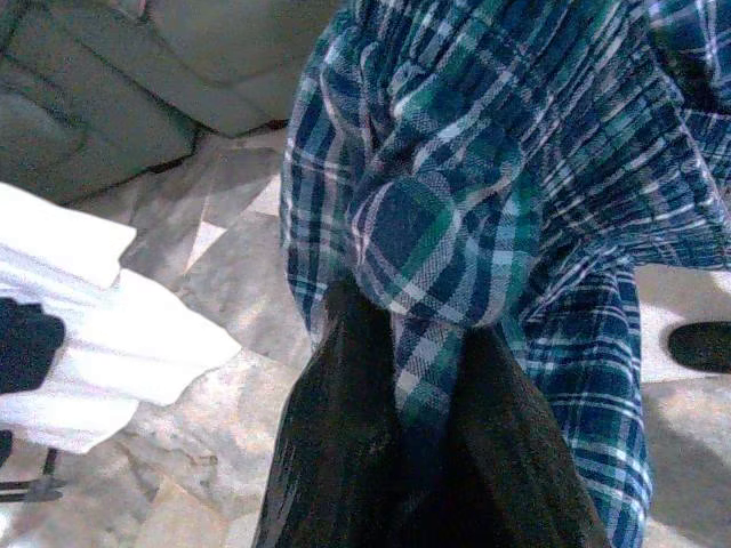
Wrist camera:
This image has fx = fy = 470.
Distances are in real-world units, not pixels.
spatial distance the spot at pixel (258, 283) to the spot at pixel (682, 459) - 77 centimetres
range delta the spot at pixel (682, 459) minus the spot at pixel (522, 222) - 50 centimetres
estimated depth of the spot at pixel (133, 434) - 98 centimetres
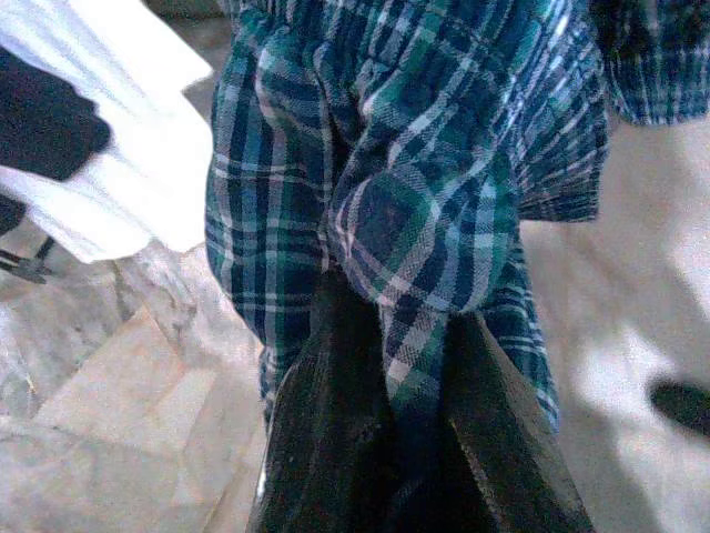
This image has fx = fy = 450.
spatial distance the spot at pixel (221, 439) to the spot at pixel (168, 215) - 41 centimetres
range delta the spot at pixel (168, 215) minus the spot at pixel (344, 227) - 76 centimetres
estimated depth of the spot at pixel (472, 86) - 8 centimetres
